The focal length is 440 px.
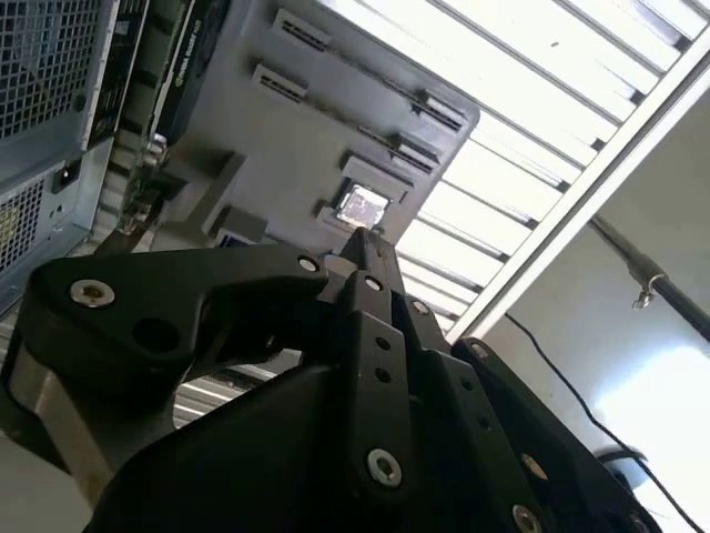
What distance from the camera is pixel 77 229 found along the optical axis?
363 millimetres

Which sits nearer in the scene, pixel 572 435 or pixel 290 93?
pixel 572 435

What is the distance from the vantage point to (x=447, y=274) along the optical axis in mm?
411

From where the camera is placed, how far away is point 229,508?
0.06 meters

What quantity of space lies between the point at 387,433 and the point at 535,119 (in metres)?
0.33

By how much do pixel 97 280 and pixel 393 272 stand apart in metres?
0.08

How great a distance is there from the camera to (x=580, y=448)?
0.299ft

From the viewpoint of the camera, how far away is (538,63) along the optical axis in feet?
1.02

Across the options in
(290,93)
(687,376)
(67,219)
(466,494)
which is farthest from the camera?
(687,376)

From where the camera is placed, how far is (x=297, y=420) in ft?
0.24

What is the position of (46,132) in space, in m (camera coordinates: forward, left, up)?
(0.234, 0.166, 0.072)

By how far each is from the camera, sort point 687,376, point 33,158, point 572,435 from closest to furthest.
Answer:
point 572,435, point 33,158, point 687,376

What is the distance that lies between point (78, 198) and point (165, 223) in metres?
0.18

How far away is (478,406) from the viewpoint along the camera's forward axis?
0.09 metres

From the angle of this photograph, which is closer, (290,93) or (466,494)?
(466,494)

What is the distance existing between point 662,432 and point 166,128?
220.2 cm

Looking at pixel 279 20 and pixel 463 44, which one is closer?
pixel 279 20

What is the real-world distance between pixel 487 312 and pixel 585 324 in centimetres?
121.3

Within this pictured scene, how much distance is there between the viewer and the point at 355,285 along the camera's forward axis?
11.1 cm

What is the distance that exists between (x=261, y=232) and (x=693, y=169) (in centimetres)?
123.3

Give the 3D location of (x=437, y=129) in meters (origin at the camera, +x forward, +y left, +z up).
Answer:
(0.324, -0.062, 0.101)

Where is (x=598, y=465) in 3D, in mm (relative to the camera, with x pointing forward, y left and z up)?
(88, -50, -41)

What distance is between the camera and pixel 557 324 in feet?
4.77
